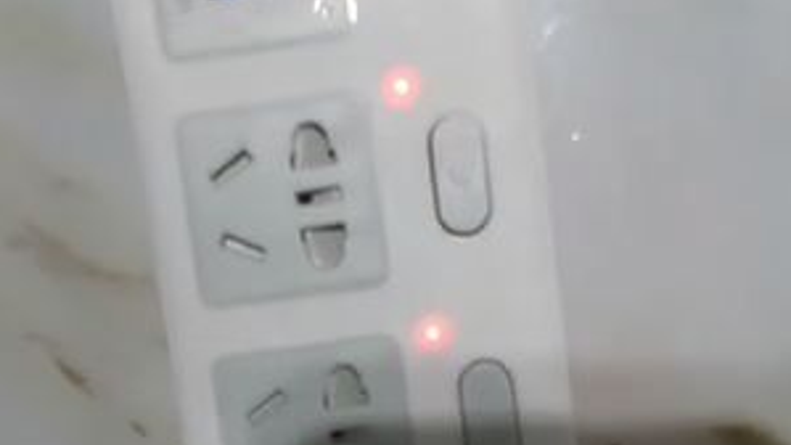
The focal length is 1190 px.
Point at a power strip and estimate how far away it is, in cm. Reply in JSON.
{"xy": [326, 22], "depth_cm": 20.6}
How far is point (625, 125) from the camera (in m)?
0.229
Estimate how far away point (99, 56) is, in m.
0.235
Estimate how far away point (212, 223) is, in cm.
20.7
